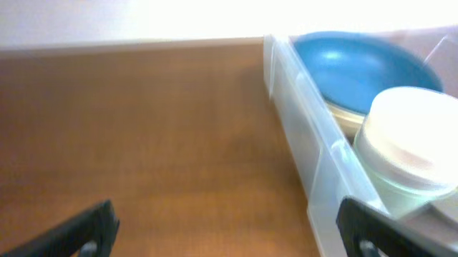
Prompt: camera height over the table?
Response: about 0.246 m

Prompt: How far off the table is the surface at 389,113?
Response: about 0.131 m

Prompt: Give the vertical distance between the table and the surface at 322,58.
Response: about 0.052 m

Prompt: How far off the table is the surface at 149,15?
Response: about 0.062 m

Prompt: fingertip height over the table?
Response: about 0.155 m

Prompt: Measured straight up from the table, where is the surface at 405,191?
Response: about 0.091 m

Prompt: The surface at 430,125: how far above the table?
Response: about 0.131 m

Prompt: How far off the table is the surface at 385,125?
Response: about 0.129 m

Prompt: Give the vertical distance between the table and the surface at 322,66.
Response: about 0.041 m

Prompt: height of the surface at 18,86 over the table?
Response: about 0.000 m

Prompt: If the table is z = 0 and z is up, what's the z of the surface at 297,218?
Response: about 0.000 m

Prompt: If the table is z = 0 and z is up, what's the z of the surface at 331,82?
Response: about 0.029 m

